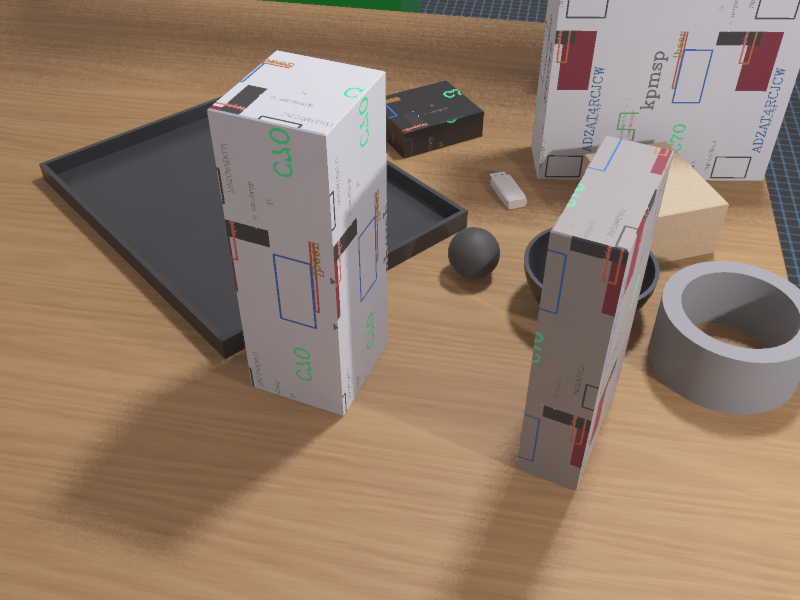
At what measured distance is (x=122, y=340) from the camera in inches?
24.38

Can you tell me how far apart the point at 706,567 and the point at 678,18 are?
41.7 centimetres

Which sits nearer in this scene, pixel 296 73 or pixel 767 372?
pixel 296 73

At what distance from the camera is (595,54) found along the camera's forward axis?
0.70 m

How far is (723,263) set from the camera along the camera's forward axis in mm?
609

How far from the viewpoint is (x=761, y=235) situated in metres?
0.71

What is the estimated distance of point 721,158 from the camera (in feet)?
2.49

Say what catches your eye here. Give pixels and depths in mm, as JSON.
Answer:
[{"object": "box", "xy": [430, 119], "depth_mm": 799}, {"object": "ball", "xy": [473, 253], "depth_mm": 643}]

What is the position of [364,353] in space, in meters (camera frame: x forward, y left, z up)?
(0.573, 0.023, -0.035)

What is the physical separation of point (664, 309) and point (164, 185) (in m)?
0.44

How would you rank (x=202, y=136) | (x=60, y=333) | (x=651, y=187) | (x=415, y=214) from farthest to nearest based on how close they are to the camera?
1. (x=202, y=136)
2. (x=415, y=214)
3. (x=60, y=333)
4. (x=651, y=187)

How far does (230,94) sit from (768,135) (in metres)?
0.49

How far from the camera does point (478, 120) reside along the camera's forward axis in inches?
32.10

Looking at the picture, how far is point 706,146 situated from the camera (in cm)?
75.0

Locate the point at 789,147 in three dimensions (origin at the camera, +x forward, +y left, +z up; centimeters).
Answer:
(238.9, -107.2, 42.0)

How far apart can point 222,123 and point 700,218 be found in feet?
1.27

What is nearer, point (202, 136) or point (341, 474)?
point (341, 474)

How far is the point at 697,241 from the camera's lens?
26.81 inches
